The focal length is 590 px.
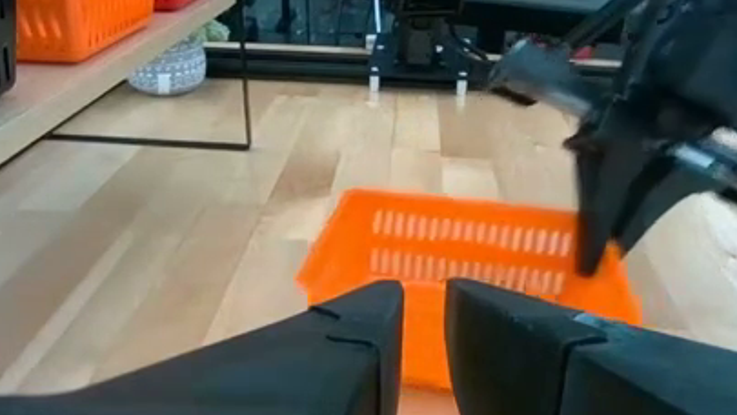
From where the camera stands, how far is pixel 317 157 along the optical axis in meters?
0.616

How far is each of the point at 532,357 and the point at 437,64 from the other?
81.0cm

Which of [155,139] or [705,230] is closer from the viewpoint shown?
[705,230]

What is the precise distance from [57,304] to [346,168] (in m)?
0.294

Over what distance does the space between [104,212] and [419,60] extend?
50.0cm

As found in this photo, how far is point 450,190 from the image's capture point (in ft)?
1.797

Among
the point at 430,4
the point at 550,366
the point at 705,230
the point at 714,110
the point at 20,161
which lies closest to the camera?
the point at 550,366

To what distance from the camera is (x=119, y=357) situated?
1.109 ft

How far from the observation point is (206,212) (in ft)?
1.661

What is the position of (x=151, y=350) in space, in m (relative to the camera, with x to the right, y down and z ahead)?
(-0.127, 0.083, 0.344)

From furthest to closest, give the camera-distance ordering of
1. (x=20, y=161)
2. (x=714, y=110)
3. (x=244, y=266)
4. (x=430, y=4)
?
(x=430, y=4) → (x=20, y=161) → (x=244, y=266) → (x=714, y=110)

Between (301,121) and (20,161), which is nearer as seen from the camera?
(20,161)

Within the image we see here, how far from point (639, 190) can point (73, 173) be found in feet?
1.652

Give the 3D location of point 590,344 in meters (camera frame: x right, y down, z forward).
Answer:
(0.024, 0.015, 0.064)

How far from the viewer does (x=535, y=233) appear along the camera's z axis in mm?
370

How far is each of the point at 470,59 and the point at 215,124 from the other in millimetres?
364

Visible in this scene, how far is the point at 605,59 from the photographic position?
0.910m

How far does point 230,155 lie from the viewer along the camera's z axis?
619 millimetres

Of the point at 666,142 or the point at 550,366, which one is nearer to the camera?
the point at 550,366

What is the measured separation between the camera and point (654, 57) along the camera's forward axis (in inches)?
11.61

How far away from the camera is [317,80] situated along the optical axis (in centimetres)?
86.6

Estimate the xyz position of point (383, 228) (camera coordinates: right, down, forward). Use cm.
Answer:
(1.0, 1.4, 39.1)

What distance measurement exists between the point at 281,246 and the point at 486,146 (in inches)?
11.52
